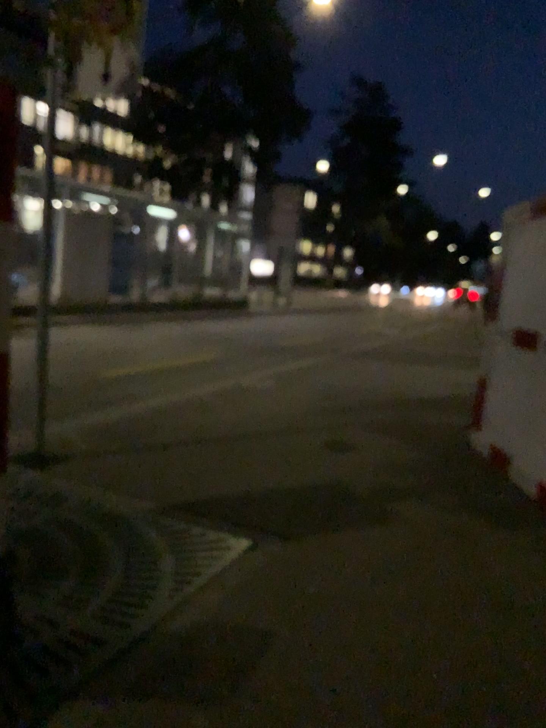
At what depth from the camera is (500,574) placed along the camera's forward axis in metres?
3.04

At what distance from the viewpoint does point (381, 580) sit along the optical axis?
2.88 metres

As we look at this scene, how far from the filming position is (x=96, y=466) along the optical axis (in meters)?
4.08

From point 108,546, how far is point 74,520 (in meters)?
0.31

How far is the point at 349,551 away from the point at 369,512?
0.60 meters

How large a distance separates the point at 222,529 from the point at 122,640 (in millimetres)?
1082

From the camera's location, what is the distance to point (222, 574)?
283cm

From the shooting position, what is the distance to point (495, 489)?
4379mm

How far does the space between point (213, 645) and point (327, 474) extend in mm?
2207

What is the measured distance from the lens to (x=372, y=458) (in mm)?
4926

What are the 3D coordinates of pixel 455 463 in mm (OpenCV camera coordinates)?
(1459, 857, 4934)

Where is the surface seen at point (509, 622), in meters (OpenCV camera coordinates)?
(1.00, 1.13, 2.61)

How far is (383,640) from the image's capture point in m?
2.40

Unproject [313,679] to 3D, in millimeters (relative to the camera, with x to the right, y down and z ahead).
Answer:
(141, 1113, 2129)

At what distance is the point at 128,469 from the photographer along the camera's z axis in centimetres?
409

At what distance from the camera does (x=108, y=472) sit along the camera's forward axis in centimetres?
400
